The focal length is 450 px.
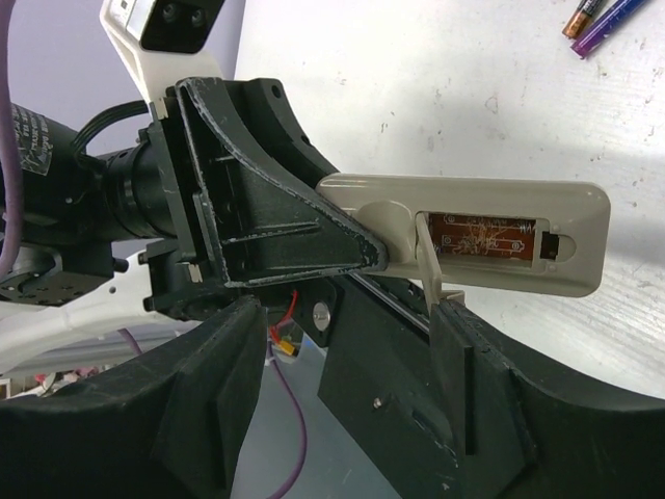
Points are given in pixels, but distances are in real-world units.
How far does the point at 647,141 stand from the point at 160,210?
0.258 metres

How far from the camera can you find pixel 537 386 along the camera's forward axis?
0.236ft

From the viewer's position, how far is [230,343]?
0.109 metres

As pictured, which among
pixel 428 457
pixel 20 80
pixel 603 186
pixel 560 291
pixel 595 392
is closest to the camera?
pixel 595 392

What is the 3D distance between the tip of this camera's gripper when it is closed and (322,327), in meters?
0.315

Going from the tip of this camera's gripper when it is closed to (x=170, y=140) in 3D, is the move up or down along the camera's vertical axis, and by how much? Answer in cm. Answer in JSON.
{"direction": "up", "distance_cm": 7.0}

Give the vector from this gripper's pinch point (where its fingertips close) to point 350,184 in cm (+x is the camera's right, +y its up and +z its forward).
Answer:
(0.4, 4.9, 6.5)

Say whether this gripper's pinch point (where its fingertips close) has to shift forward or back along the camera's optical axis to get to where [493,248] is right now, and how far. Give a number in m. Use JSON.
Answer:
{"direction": "forward", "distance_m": 0.045}

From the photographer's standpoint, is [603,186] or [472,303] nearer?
[603,186]

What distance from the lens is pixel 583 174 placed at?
249 millimetres

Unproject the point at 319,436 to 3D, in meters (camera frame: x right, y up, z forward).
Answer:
(-0.013, -0.194, 0.470)

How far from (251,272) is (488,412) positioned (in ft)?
0.534

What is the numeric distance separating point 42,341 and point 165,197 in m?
0.294

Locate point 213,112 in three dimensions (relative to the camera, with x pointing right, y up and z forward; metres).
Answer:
(-0.053, 0.061, 0.205)

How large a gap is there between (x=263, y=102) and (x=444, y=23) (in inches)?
7.00

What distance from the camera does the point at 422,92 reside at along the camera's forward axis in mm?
355

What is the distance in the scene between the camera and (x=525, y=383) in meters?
0.074

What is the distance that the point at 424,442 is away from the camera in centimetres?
35.0

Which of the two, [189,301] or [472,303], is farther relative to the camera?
[189,301]

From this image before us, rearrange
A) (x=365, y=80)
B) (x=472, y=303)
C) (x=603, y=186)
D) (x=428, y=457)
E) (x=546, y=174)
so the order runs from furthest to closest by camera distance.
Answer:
1. (x=365, y=80)
2. (x=428, y=457)
3. (x=472, y=303)
4. (x=546, y=174)
5. (x=603, y=186)

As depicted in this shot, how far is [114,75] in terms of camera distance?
612 mm

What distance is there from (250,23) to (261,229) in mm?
510

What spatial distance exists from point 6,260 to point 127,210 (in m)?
0.066

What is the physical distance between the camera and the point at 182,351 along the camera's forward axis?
0.312ft

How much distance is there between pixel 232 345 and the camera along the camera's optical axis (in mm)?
110

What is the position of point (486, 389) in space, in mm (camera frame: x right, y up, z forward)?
(31, -28, 87)
